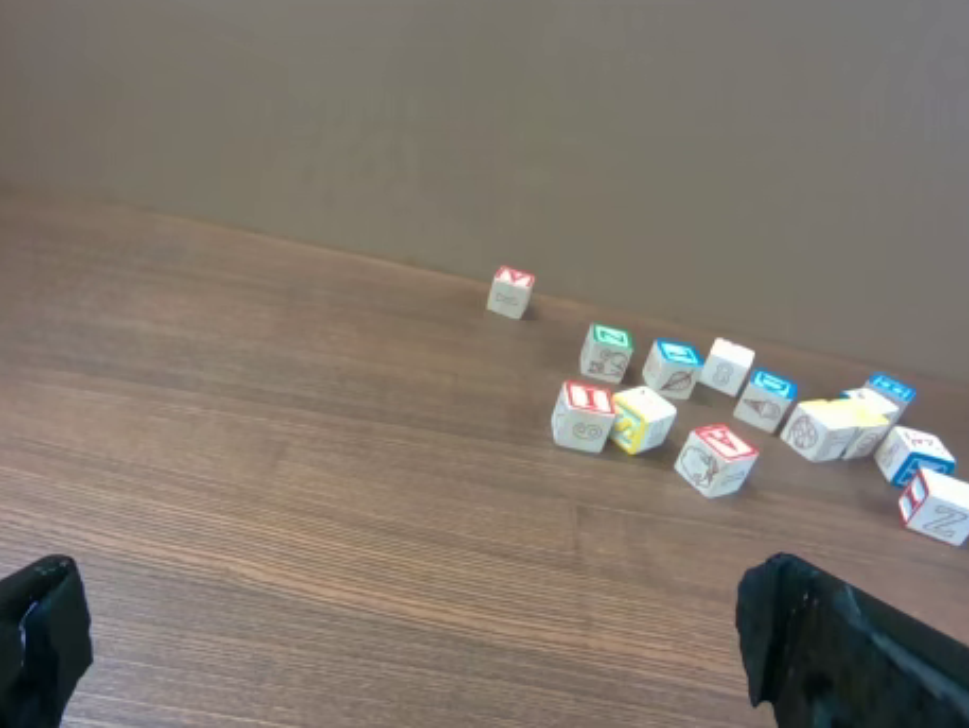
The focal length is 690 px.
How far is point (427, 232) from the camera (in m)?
0.62
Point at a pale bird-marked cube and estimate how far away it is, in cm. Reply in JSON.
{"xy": [940, 497], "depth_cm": 40.9}
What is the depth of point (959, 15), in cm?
50.2
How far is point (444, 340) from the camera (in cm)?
52.5
